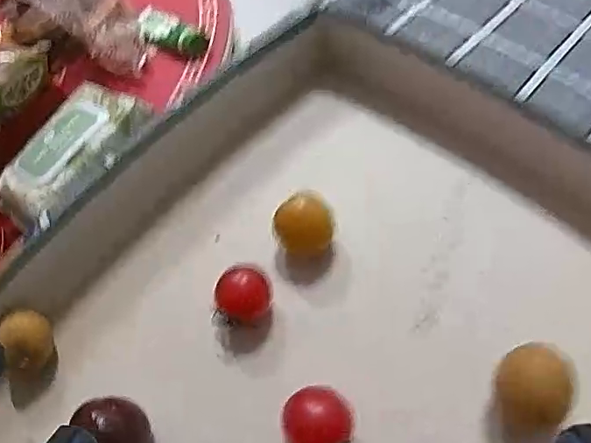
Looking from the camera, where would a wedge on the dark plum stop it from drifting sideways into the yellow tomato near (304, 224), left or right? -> Right.
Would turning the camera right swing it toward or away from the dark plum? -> Away from.
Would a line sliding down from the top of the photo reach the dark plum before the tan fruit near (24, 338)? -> No.
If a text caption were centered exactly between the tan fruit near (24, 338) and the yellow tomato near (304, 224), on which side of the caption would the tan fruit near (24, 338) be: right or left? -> Left.
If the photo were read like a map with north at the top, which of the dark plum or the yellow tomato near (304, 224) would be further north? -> The yellow tomato.
